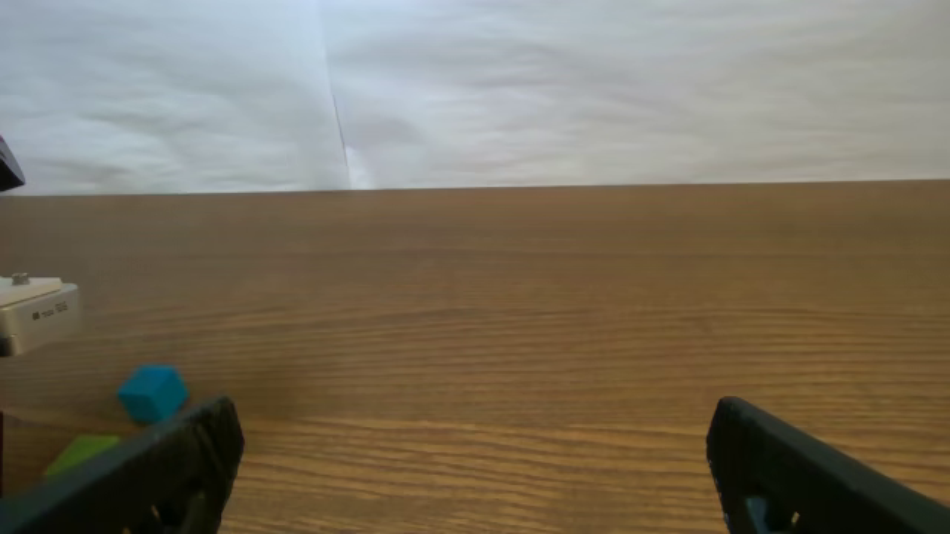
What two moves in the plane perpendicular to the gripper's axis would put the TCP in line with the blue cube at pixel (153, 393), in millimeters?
Left by 215 millimeters, then down by 149 millimeters

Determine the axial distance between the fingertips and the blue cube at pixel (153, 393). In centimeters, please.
16.6 centimeters

